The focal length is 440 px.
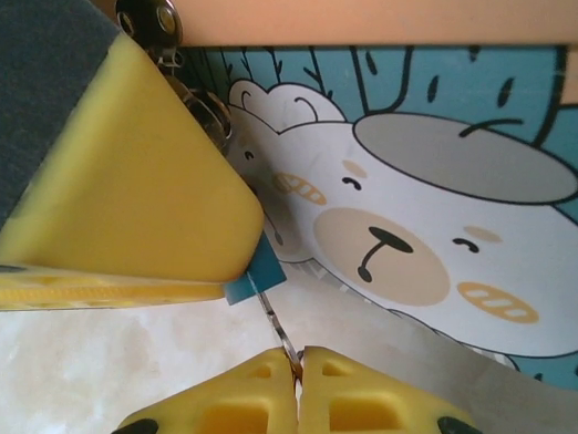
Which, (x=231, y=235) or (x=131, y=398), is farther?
(x=131, y=398)

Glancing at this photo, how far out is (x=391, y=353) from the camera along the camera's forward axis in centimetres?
13.5

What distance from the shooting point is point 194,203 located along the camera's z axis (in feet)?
0.223

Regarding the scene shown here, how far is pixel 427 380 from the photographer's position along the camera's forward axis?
126mm

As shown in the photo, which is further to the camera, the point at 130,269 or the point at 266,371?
the point at 266,371

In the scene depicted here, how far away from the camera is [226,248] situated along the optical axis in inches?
2.91

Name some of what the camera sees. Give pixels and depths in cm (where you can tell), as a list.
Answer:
- padlock [258,272]: 8.3 cm
- silver stem [277,327]

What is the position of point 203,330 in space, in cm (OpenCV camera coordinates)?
(-3.3, 4.4, 16.9)

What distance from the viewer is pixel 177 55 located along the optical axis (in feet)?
0.274

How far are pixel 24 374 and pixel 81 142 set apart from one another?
0.186m

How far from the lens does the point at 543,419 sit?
4.34 inches

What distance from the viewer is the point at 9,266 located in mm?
51

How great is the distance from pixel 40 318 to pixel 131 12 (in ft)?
0.601

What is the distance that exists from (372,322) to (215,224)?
0.288 feet

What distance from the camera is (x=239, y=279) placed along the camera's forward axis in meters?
0.081

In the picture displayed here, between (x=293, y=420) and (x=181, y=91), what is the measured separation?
0.065 metres

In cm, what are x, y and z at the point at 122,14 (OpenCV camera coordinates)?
(-3.2, -3.9, 8.3)

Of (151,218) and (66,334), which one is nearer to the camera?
(151,218)
